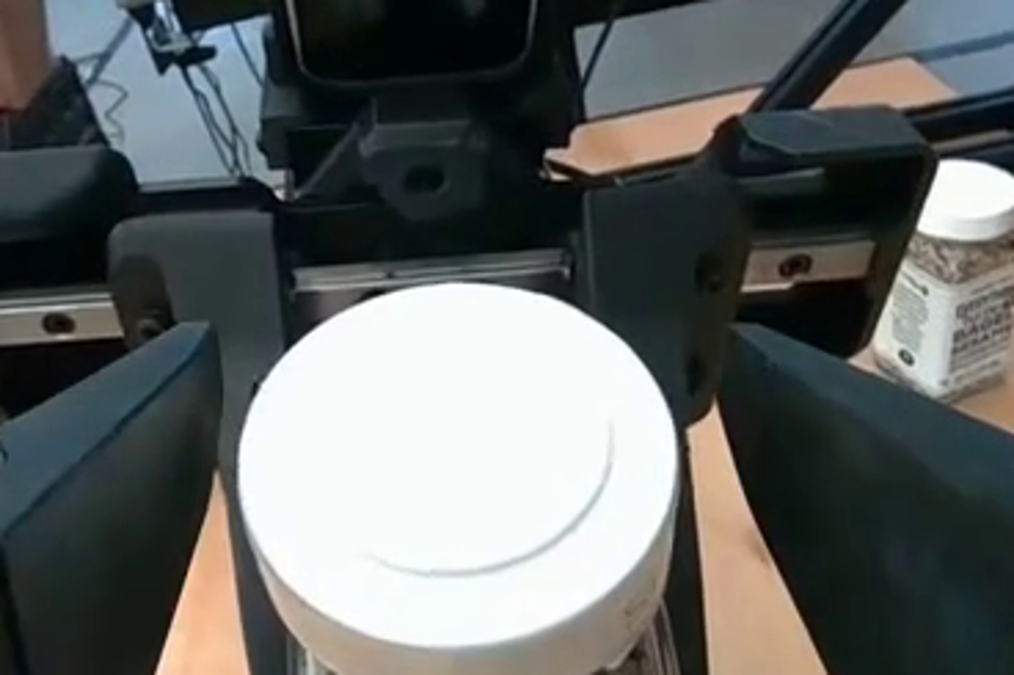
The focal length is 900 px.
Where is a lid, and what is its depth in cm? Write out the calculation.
Position in the image: (461, 444)
Opposite edges: (238, 494), (676, 494)
Span in the image = 676 − 238 = 438 px
Real span ≈ 4.1 cm
Distance = focal length × real span / span in the image = 900 × 4.1 / 438 = 8.4 cm
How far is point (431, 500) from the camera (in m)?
0.08
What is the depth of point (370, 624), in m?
0.07
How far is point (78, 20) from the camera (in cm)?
386.4
